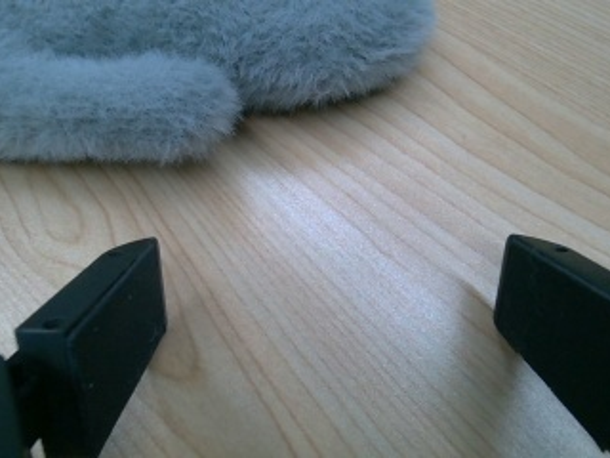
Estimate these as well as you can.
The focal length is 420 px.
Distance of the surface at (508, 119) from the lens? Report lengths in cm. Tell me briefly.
In camera coordinates, the surface at (508, 119) has a depth of 13.5 centimetres.
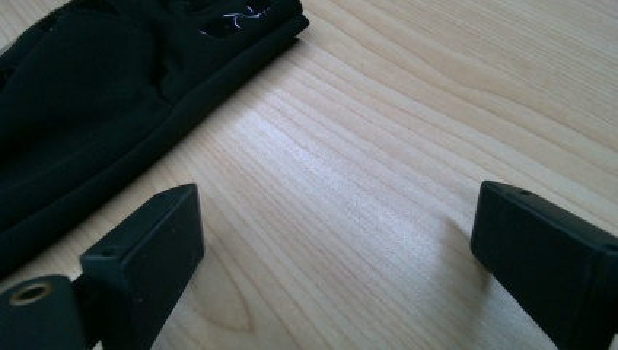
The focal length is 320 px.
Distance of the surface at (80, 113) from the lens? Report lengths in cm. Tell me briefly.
In camera coordinates, the surface at (80, 113) has a depth of 10.8 centimetres.
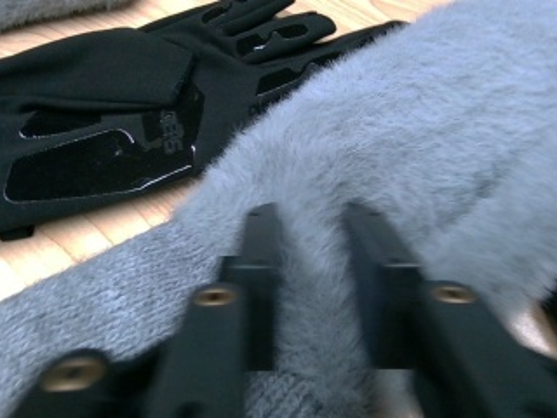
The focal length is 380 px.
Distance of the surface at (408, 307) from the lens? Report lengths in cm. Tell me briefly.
In camera coordinates, the surface at (408, 307) has a depth of 7.0 centimetres.
